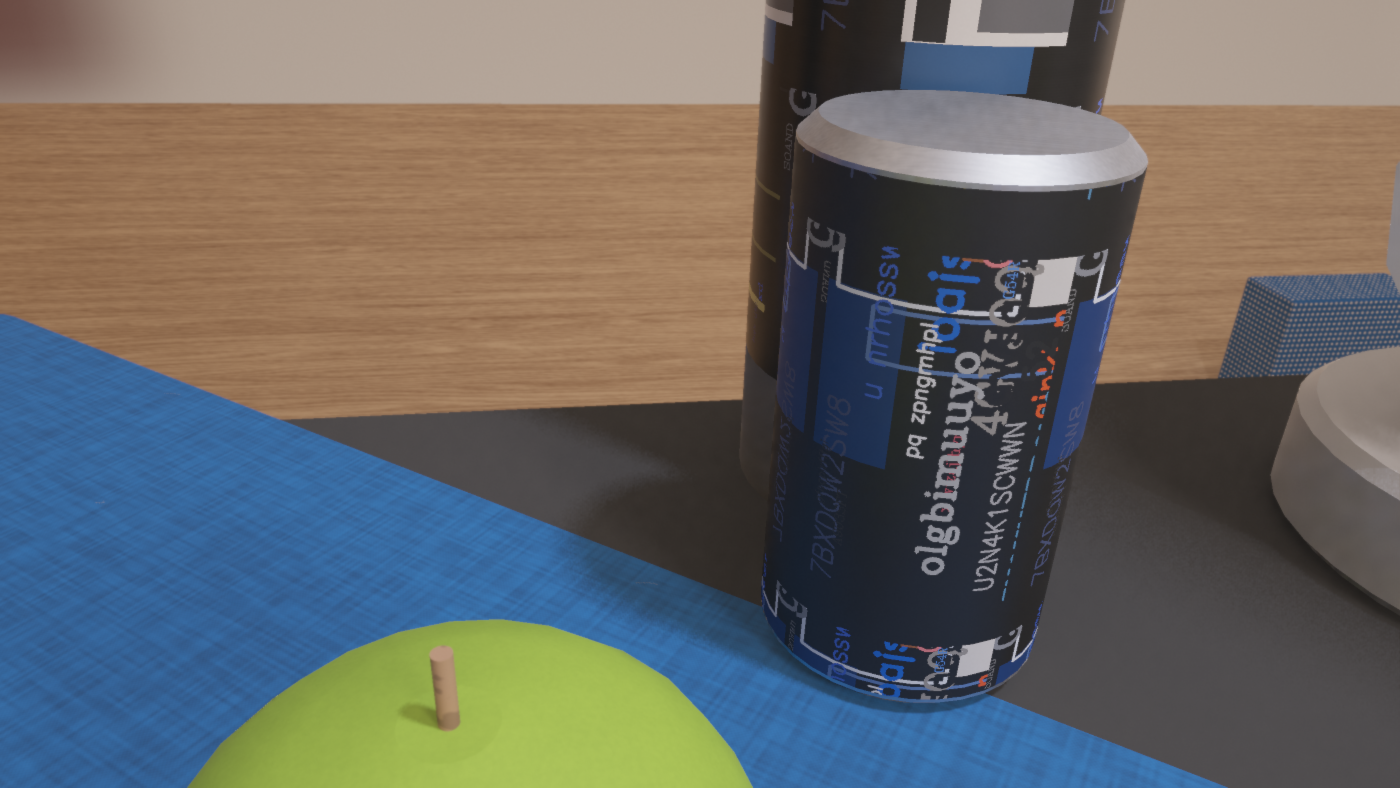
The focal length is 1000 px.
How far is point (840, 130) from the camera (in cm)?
18.1
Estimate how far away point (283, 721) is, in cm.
11.8
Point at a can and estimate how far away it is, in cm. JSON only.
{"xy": [936, 378], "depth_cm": 18.2}
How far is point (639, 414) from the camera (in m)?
0.34
